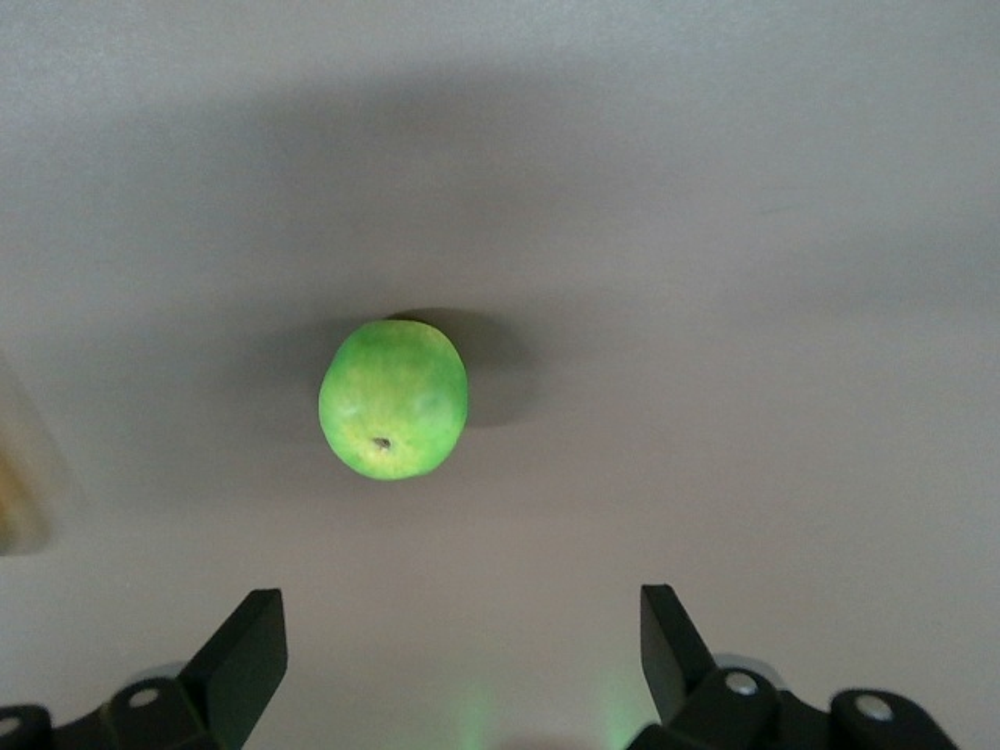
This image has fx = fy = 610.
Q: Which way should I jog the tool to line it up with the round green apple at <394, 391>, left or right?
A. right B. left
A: B. left
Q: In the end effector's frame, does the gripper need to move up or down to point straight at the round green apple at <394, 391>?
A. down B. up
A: B. up
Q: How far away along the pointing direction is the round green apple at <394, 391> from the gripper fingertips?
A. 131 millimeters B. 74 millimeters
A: A. 131 millimeters
